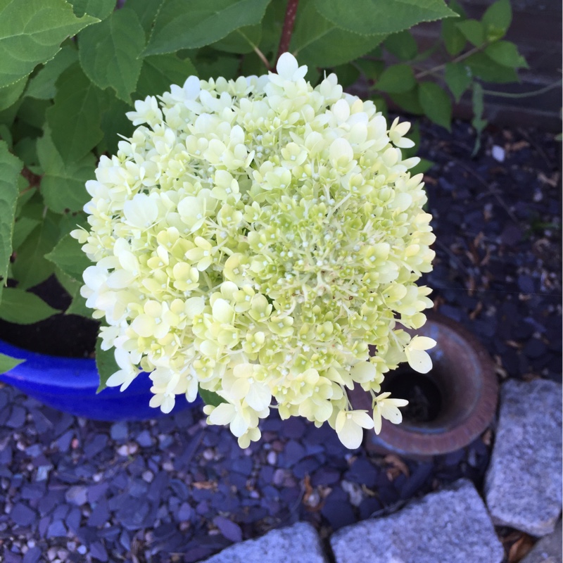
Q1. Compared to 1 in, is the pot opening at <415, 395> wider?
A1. Yes.

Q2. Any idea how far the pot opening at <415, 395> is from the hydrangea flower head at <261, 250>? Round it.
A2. 15 in.

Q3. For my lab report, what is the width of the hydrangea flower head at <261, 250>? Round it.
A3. 7 in.

